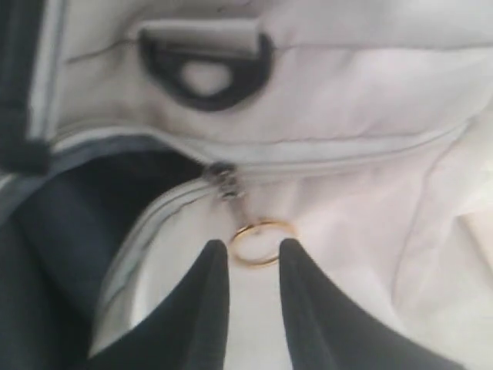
- approach-axis distance from the fingertips to the metal zipper slider at (221,173) (centimetres): 4
- lateral correction for the bag at (326,125) (centimetres; use signs: + is right): 3
- forward gripper travel left to the bag at (326,125) (centimetres): 5
- the metal zipper slider at (221,173) sideways correction (centimetres; use signs: + is right): -1
